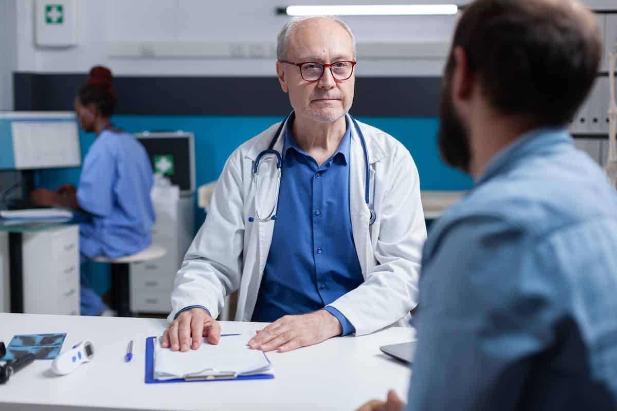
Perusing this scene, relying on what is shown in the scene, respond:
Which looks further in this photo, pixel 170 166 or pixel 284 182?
pixel 170 166

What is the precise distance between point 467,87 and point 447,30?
12.8 feet

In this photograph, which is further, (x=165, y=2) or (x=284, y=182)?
(x=165, y=2)

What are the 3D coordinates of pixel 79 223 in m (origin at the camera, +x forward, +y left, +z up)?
(3.55, 1.20, -0.09)

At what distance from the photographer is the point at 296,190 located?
5.78 feet

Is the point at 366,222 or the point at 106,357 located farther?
the point at 366,222

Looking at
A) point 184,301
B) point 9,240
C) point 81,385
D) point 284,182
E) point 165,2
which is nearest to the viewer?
point 81,385

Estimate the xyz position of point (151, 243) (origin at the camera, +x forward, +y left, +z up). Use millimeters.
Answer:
(3873, 901, -218)

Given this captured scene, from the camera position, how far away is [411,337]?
4.69 ft

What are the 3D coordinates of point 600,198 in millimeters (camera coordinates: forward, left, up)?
(632, -274, 7)

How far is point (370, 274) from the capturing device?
1677 millimetres

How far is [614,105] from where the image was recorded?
3322 mm

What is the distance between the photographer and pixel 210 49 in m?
4.47

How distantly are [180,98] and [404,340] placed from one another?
347 centimetres

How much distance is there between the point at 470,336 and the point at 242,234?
3.99ft

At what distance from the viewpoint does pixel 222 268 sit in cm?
172

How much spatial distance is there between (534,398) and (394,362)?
0.66 m

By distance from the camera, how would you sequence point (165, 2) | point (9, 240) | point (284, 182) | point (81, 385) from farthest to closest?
point (165, 2) > point (9, 240) > point (284, 182) > point (81, 385)

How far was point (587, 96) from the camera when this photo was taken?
0.71 metres

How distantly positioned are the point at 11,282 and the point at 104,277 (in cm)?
154

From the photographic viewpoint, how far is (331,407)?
1.06m

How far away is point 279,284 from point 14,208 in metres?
2.21

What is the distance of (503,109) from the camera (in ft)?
2.26
